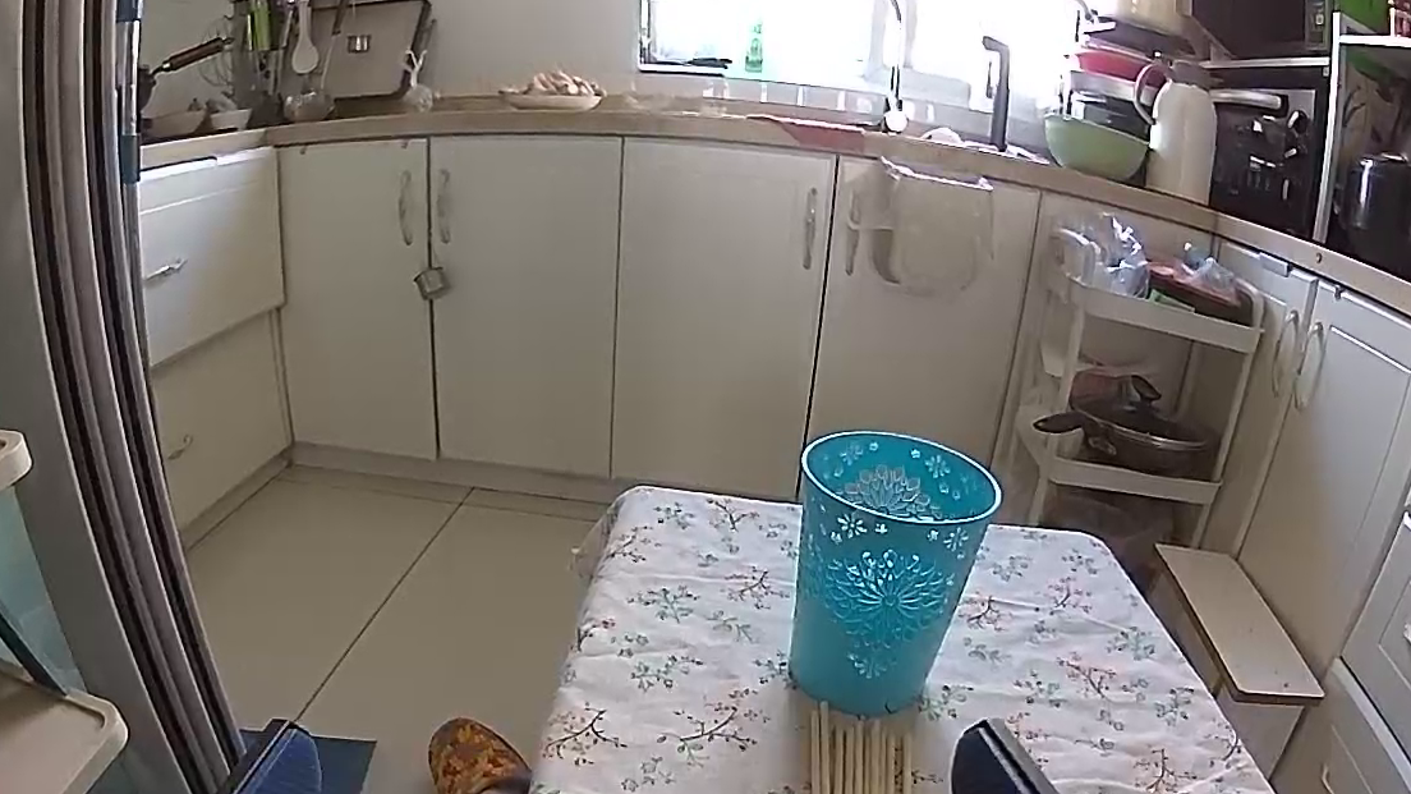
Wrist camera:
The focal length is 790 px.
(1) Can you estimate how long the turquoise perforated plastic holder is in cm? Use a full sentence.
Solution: The estimated length of the turquoise perforated plastic holder is 19.4 centimeters.
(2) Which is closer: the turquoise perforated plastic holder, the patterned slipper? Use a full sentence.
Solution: Comparing the turquoise perforated plastic holder with the patterned slipper, the nearer to the camera is the turquoise perforated plastic holder.
